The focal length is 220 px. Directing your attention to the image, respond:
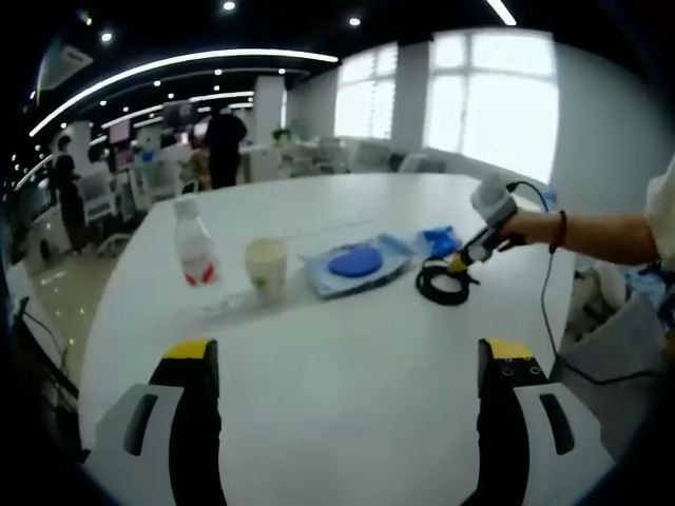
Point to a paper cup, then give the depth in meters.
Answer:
(266, 269), 0.283 meters

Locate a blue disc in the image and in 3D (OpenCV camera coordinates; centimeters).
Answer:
[357,261], at (1.9, 2.6, 41.3)

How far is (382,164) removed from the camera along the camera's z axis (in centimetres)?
253.8

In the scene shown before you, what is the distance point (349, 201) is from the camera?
0.770 m

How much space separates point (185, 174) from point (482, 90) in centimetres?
330.5

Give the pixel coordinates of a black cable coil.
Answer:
[441,281]

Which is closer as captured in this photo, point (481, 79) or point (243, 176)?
point (481, 79)

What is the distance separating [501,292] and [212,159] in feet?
8.821

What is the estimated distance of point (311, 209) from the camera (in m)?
0.680

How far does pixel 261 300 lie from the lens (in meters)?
0.320

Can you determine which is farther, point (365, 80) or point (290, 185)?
point (365, 80)

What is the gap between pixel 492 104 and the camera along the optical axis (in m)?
1.662

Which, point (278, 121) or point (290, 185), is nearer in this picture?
point (290, 185)

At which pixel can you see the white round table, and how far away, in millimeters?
(347, 422), 174 millimeters

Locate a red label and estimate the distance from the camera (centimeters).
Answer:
(206, 275), 24.4 centimeters

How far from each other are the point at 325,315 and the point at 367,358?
0.298ft

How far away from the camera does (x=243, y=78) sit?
13.352ft

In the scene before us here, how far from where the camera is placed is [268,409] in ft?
0.579

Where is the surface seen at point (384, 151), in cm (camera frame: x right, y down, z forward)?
(44.9, -114.1, 246.0)

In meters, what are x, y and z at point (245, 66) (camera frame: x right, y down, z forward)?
(-2.195, -3.920, 3.291)

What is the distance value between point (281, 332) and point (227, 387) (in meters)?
0.107

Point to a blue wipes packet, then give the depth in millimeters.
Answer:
(438, 240), 505 millimeters

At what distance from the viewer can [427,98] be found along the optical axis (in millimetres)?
2302
